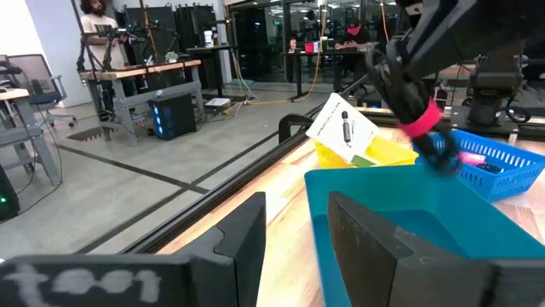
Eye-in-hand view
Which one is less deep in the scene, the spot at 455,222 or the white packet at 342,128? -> the spot at 455,222
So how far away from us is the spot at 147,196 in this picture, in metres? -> 2.060 metres
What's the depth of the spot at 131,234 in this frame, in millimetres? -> 1645 millimetres
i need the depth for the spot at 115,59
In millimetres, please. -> 2829 millimetres
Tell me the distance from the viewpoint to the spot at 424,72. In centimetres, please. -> 21.2 centimetres
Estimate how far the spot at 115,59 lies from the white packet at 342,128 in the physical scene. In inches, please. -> 121.5 inches
